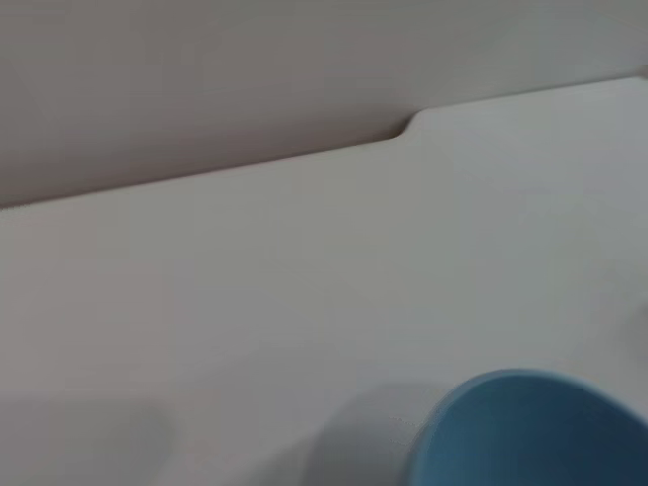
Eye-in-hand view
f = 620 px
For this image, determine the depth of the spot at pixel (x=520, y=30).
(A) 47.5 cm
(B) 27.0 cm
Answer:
A
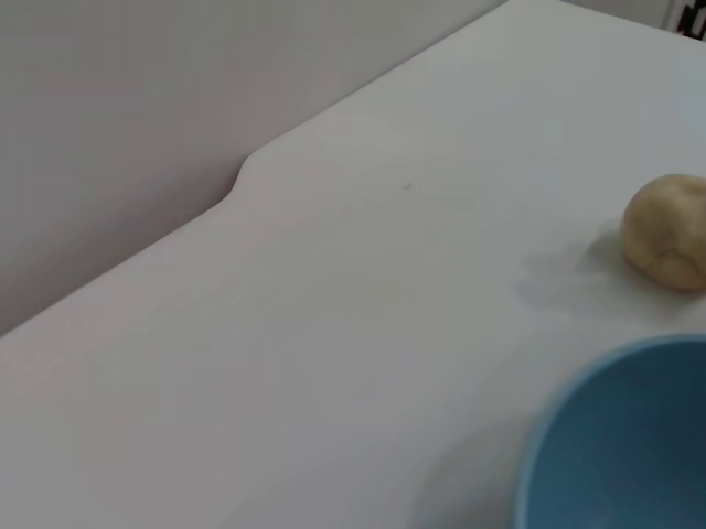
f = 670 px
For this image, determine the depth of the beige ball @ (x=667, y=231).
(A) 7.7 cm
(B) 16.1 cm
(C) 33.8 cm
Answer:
C
